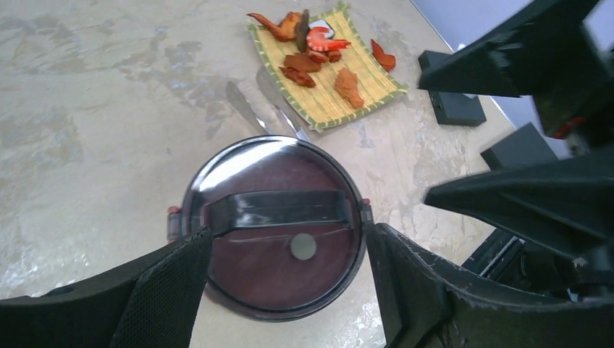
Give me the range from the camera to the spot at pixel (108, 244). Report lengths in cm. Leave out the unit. 34.9
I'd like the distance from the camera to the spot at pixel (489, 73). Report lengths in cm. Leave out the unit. 20.5
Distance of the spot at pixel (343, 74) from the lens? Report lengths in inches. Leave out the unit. 20.1
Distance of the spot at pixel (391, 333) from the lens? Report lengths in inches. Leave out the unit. 4.6
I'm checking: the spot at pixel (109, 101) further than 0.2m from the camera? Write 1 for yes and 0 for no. 1
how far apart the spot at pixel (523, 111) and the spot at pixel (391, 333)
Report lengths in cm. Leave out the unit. 74.1
